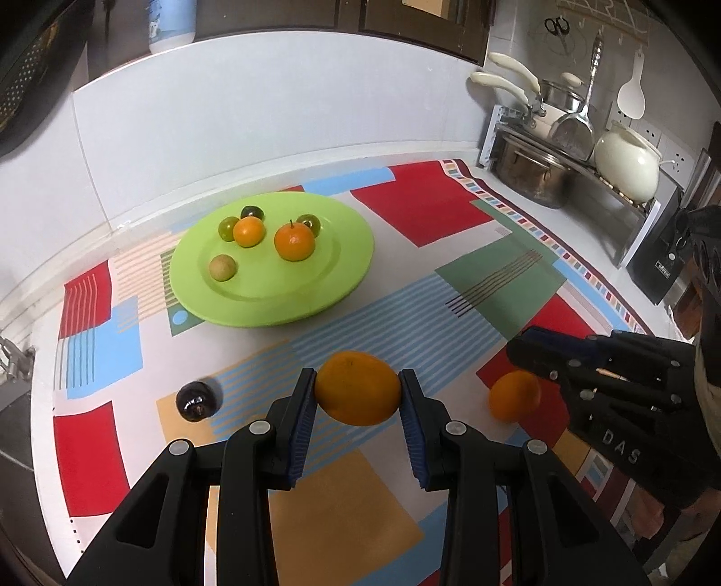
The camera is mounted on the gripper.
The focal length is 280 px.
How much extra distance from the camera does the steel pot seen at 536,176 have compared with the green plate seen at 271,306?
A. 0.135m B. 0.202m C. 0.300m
B
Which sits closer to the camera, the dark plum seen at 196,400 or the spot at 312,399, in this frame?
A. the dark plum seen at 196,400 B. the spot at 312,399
B
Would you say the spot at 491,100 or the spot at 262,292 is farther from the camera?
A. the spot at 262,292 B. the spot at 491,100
B
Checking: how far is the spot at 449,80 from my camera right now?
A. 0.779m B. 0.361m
B
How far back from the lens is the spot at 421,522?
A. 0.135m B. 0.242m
A
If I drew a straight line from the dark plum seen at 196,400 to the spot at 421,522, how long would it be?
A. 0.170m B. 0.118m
A
